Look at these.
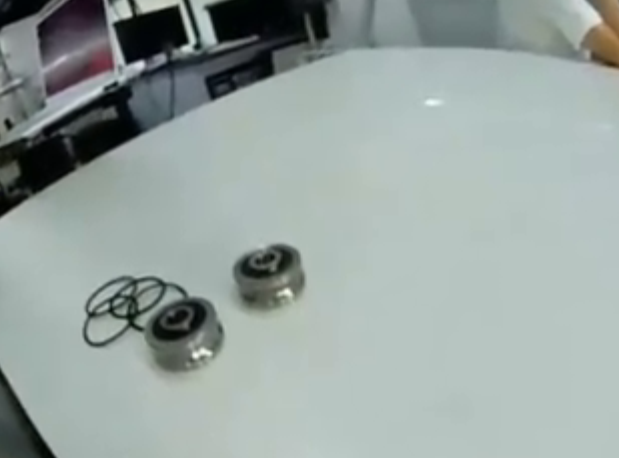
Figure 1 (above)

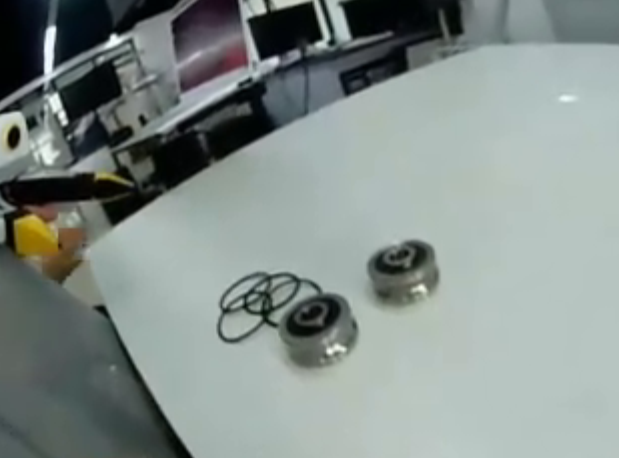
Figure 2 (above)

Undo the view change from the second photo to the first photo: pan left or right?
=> left
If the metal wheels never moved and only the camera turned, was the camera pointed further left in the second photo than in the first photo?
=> yes
